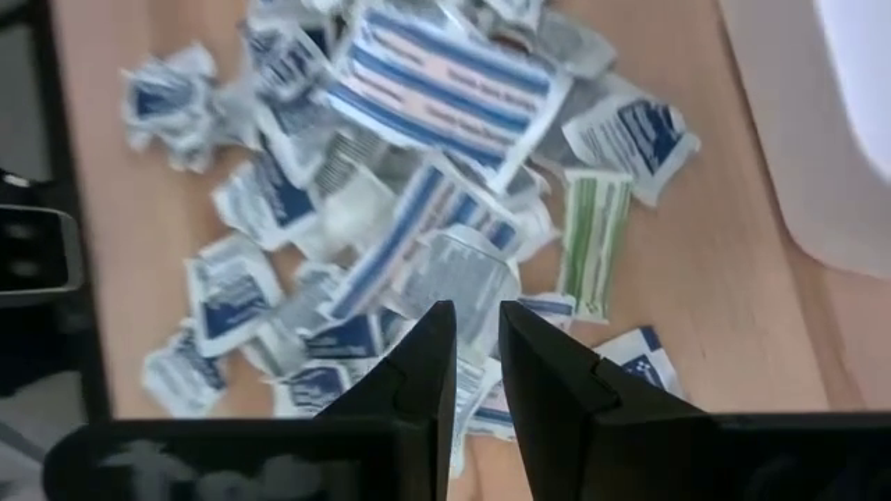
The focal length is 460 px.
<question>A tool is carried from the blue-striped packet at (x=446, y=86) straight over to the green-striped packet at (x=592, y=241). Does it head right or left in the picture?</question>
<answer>right</answer>
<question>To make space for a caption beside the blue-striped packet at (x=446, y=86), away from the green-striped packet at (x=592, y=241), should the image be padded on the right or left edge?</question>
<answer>left</answer>
